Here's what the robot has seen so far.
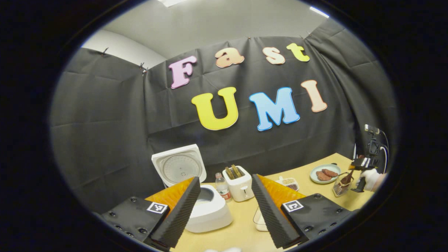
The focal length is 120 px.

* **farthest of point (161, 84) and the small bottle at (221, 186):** point (161, 84)
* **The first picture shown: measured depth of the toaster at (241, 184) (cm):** 53.6
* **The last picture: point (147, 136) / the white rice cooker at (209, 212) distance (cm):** 94.3
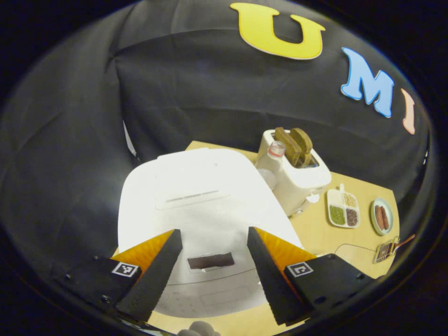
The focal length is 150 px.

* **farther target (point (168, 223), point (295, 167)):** point (295, 167)
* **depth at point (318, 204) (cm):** 40.9
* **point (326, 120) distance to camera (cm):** 34.0
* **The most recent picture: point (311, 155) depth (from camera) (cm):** 31.9
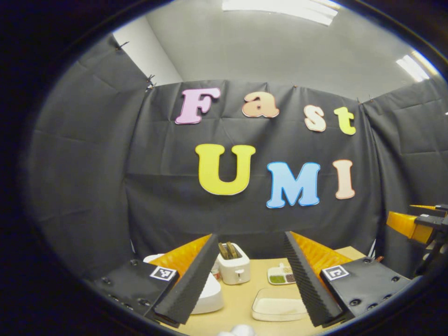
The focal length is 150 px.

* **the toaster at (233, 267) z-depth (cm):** 43.3
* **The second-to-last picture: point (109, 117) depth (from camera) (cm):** 40.0
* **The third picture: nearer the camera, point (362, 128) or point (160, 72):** point (362, 128)
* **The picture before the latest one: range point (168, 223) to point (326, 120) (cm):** 47.6
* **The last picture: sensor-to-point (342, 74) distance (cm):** 115.8
